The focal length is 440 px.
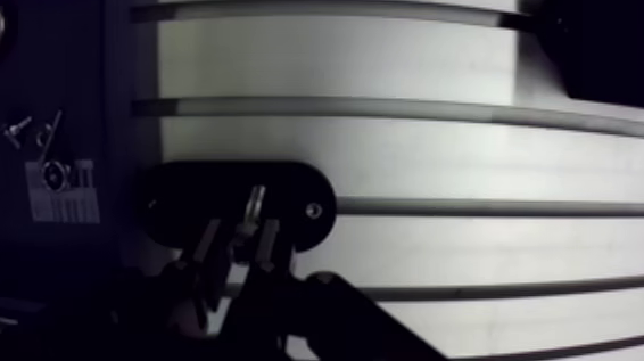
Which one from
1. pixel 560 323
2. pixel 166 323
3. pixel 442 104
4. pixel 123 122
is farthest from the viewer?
pixel 560 323

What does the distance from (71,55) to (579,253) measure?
312 millimetres

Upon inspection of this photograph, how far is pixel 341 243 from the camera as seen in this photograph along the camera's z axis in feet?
0.745

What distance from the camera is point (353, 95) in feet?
0.689

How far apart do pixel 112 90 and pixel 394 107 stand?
0.138 meters

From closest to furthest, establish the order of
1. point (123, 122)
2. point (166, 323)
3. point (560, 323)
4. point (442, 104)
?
point (166, 323) < point (123, 122) < point (442, 104) < point (560, 323)

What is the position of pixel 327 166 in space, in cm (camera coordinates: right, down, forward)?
(0.3, -0.7, 21.8)

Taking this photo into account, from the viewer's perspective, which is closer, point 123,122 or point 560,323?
point 123,122

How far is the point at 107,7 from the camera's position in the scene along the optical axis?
17.2cm

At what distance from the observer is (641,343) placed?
0.245 m

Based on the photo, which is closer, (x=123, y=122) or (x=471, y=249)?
(x=123, y=122)

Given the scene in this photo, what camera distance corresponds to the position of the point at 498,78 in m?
0.206

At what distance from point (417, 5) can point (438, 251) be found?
130mm

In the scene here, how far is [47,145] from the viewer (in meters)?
0.205

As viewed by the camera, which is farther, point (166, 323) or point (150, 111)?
point (150, 111)

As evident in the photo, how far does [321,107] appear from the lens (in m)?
0.218

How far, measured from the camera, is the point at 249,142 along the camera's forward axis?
21.7 cm

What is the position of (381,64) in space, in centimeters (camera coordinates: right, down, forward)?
(2.9, -5.7, 20.6)

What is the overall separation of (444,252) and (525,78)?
0.338 ft

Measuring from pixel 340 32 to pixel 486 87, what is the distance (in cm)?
7.8

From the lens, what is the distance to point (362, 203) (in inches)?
9.00

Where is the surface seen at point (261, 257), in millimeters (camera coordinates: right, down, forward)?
(-20, 25, 141)

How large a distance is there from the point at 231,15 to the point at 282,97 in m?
0.051
